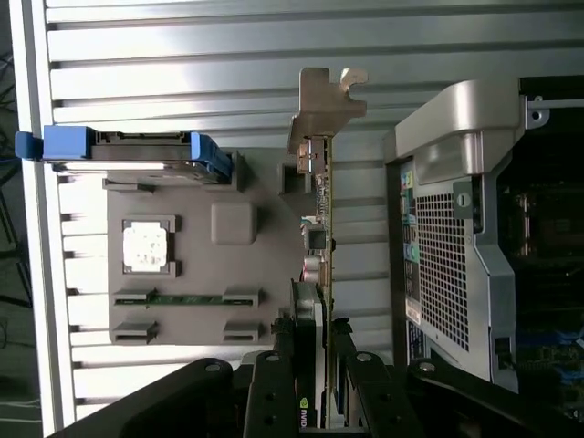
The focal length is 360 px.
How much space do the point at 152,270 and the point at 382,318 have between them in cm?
24.5

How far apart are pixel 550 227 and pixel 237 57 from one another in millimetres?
370

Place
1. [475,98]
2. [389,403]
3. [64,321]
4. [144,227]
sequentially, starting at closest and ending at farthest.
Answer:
[389,403] < [475,98] < [144,227] < [64,321]

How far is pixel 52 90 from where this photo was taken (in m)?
0.38

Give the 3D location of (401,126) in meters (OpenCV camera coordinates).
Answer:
(0.095, -0.083, 0.308)

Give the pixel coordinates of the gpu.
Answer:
(320,228)

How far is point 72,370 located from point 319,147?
394mm

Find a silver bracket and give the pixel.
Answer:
(324,100)

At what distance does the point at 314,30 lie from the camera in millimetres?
376

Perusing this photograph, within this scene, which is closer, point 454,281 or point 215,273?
point 454,281

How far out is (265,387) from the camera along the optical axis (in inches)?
3.63

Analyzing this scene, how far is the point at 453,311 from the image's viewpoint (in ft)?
0.87

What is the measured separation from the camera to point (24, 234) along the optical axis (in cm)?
119.2

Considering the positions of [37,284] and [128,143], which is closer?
[128,143]

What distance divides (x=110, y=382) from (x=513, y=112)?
1.455 ft

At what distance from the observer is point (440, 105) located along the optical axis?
233 millimetres

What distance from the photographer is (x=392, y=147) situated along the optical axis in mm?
337

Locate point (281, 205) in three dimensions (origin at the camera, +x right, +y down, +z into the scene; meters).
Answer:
(-0.010, -0.019, 0.376)

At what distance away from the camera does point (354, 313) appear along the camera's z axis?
0.39m
